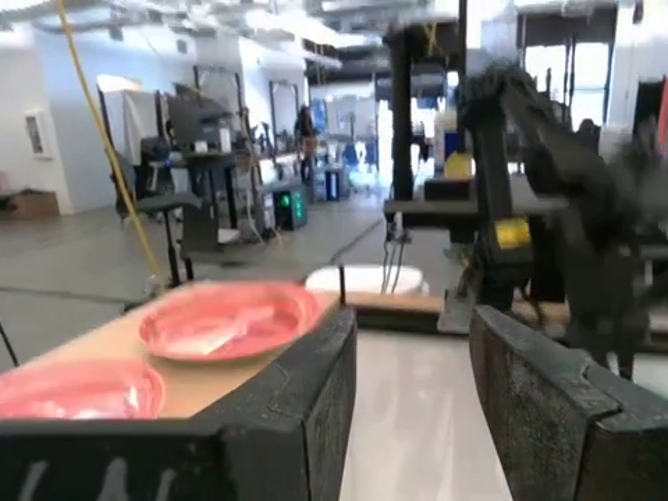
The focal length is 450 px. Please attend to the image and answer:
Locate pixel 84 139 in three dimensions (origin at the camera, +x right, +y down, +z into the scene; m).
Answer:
(-3.097, -1.379, 5.875)

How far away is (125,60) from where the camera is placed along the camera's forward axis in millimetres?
5589

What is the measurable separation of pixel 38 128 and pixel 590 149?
6.666 m

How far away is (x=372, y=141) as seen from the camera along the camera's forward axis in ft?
18.079

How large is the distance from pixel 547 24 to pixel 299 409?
5.730 metres

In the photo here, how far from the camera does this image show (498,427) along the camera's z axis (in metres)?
0.085

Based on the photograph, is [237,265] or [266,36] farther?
[266,36]

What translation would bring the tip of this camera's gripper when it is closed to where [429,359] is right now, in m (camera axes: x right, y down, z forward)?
(0.117, 0.136, 0.524)

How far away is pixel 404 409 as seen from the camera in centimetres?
52.8

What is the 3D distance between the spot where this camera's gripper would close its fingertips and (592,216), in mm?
374

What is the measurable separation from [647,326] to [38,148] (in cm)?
677.7

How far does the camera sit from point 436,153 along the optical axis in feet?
3.941

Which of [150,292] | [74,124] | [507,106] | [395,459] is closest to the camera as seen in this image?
[395,459]

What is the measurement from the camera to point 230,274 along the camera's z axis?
3.667m

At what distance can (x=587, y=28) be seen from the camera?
4638 mm

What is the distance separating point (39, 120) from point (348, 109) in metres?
3.725

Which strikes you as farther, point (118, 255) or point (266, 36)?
point (266, 36)

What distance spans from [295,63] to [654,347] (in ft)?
17.948

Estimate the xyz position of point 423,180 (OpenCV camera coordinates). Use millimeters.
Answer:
(243, -188, 1195)

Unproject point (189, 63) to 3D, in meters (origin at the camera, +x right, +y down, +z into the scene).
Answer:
(-1.710, -2.243, 5.554)

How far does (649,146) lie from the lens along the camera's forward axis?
1.273ft

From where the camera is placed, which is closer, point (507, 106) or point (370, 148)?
point (507, 106)

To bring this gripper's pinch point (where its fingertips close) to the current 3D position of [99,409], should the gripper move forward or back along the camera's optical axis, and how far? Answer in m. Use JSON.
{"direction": "forward", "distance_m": 0.211}

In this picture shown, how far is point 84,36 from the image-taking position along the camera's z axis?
5.537 meters

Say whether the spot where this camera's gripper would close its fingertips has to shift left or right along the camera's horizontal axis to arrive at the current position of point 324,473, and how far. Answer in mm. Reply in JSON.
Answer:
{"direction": "left", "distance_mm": 21}

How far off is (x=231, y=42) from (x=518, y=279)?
5615 millimetres

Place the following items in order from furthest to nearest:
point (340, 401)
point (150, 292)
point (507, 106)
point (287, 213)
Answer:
point (287, 213) → point (150, 292) → point (507, 106) → point (340, 401)
